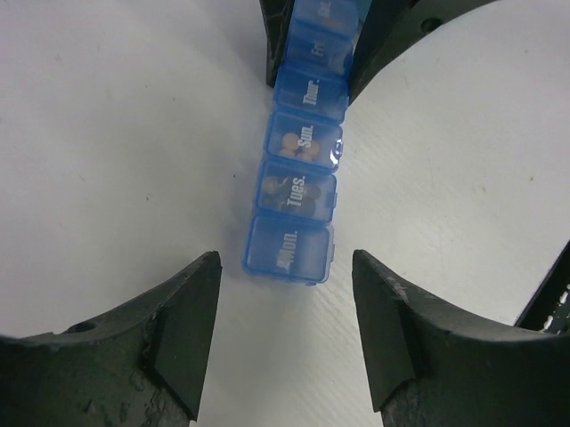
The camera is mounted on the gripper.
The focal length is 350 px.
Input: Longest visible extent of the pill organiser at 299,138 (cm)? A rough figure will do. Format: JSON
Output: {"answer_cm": 4}
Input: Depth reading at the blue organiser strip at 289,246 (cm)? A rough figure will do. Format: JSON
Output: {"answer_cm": 16}
